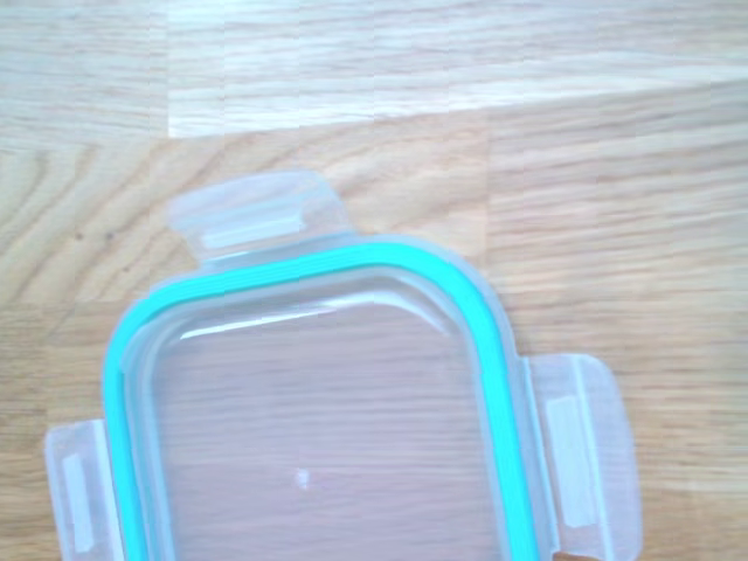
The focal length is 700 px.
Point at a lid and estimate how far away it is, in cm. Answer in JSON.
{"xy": [323, 396], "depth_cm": 20.3}
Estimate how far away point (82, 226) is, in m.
0.229
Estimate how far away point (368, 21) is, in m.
0.199
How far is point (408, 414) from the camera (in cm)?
19.5
